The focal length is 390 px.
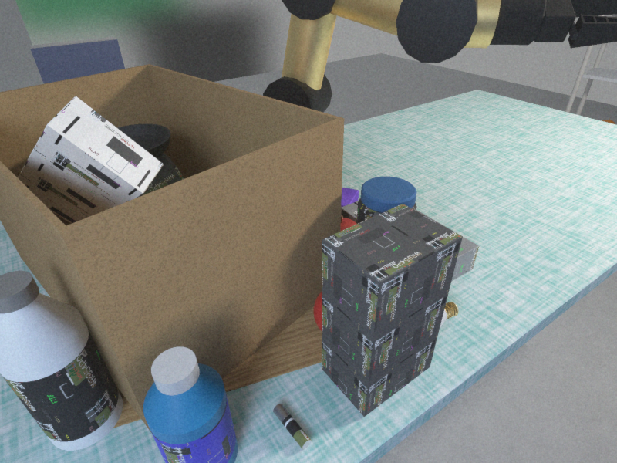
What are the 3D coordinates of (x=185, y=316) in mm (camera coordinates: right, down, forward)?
(-102, 71, 328)

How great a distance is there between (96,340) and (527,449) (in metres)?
1.335

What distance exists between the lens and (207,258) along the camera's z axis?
1.052 ft

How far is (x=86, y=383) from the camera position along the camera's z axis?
1.048ft

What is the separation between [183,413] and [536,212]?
61.4cm

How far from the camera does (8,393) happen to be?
1.285 ft

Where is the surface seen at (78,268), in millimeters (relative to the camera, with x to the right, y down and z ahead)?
(-143, 23, 245)

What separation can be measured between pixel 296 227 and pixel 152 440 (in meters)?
0.232

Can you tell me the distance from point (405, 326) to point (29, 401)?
0.298 m

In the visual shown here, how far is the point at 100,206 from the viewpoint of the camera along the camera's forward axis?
0.396 m

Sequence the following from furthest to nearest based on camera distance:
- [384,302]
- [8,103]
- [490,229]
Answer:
[490,229], [8,103], [384,302]

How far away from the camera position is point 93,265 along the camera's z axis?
25.1 cm

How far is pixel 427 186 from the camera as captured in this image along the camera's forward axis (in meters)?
0.727

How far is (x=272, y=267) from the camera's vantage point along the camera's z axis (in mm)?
390

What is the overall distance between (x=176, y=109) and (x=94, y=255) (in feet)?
1.313

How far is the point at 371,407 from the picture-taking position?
1.187 feet

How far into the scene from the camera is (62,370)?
297 mm

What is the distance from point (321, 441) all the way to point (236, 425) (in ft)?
0.259

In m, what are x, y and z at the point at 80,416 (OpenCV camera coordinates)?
(-0.188, 0.152, 0.325)

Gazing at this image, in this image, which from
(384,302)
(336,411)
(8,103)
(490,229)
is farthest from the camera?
(490,229)

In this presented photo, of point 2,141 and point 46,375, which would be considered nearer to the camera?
point 46,375

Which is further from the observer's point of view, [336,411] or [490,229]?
[490,229]
